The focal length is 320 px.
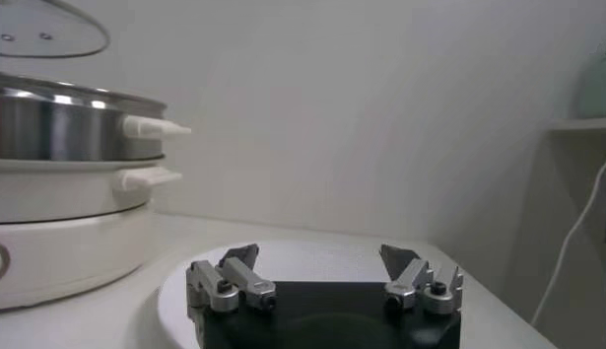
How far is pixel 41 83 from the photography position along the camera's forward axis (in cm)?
29.2

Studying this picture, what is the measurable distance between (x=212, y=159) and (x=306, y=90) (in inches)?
9.81

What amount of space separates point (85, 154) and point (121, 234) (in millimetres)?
102

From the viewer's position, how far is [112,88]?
68.0 cm

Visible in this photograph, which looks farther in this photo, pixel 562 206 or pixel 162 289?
pixel 562 206

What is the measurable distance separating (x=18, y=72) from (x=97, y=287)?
59.4cm

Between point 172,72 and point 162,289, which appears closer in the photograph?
point 162,289

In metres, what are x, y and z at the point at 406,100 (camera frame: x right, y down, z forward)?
(0.216, -0.156, 0.673)

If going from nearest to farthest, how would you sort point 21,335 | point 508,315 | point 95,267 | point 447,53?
point 21,335
point 95,267
point 508,315
point 447,53

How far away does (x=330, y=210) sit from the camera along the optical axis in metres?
0.705

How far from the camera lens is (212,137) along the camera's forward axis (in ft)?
2.261

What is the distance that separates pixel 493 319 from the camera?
15.60 inches

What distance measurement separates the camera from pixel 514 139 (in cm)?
68.0

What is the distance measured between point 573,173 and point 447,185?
0.896ft

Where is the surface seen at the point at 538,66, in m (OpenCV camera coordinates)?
(0.488, -0.224, 0.660)

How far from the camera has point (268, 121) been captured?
26.92 inches

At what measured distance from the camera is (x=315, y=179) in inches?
27.47

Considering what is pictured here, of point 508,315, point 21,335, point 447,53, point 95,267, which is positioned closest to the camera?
point 21,335

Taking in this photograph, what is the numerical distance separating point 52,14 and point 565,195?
115.2cm

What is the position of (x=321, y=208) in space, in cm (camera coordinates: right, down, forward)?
(4.1, 7.4, 70.5)

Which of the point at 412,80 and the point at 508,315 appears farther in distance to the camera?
the point at 412,80

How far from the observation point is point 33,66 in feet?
2.218

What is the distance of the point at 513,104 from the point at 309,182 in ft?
1.510
